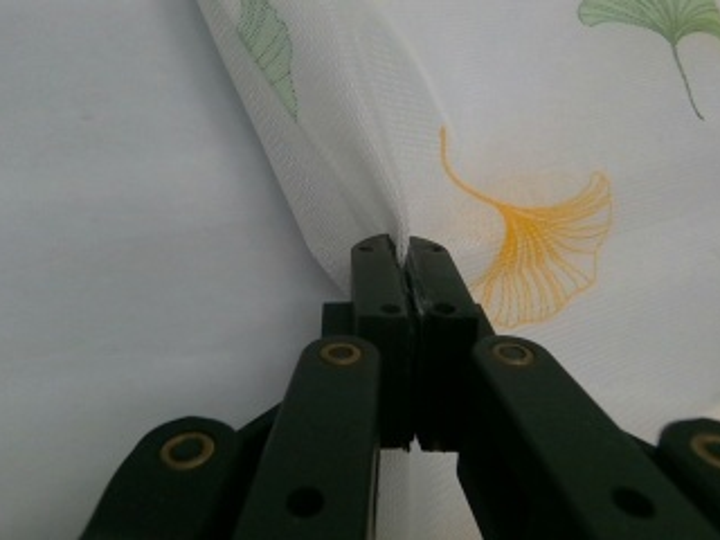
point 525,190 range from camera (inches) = 6.4
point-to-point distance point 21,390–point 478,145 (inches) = 5.7
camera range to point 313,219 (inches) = 4.9
